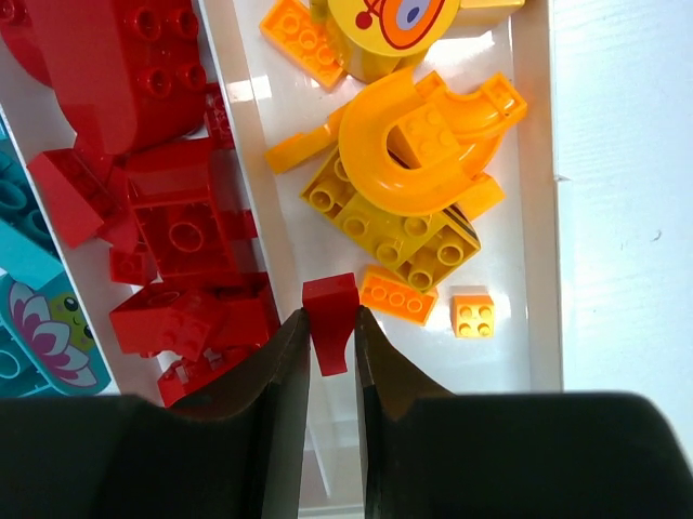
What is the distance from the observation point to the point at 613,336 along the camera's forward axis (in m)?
0.195

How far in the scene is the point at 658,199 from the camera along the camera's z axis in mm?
173

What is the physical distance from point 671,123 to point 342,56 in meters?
0.129

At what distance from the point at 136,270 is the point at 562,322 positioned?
0.172 meters

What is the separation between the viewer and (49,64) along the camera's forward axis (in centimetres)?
13.6

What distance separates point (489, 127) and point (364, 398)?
0.378 feet

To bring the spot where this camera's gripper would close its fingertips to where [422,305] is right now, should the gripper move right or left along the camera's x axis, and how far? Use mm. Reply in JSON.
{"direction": "right", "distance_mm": 36}

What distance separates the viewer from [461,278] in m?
0.186

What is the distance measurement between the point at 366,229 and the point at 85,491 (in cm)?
13.2

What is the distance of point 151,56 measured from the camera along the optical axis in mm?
130

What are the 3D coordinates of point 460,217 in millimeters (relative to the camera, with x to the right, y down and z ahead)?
(42, -17, 159)

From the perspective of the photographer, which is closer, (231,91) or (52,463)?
(52,463)

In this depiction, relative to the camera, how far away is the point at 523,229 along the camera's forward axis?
6.95 inches

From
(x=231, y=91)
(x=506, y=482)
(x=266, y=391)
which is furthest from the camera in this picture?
(x=231, y=91)

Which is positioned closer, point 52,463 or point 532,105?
point 52,463

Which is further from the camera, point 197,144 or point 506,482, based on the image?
point 197,144

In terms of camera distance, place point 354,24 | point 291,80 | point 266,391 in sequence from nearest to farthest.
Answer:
point 266,391 → point 354,24 → point 291,80

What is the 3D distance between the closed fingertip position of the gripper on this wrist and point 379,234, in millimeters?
36

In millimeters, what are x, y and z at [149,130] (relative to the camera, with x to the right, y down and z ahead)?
(-65, -44, 140)

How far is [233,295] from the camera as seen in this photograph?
0.169 metres

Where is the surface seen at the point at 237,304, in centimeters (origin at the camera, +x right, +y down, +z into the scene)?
(-4.2, 1.6, 16.3)

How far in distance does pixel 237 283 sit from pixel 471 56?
123 millimetres

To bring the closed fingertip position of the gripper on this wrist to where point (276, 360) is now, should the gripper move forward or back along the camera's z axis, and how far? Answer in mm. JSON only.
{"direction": "back", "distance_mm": 52}

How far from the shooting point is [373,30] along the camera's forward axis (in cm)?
12.0

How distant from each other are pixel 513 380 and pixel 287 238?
12.5 cm

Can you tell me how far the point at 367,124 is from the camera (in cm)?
13.8

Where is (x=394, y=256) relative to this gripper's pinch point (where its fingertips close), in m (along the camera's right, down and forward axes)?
(0.023, -0.021, 0.013)
